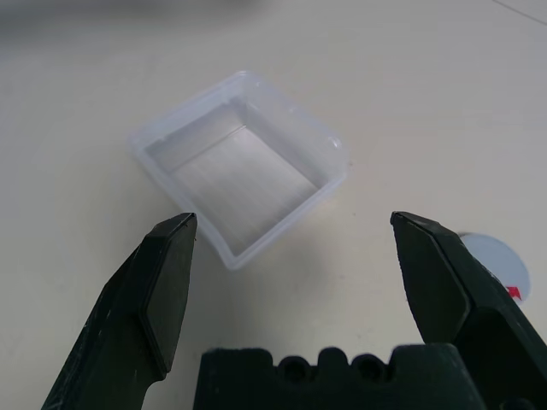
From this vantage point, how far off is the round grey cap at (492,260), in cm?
21.7
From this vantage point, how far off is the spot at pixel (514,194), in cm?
24.9
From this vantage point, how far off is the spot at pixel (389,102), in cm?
30.4
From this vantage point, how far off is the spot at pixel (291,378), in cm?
6.3
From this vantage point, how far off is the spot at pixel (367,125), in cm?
28.8
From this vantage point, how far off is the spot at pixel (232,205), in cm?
24.5
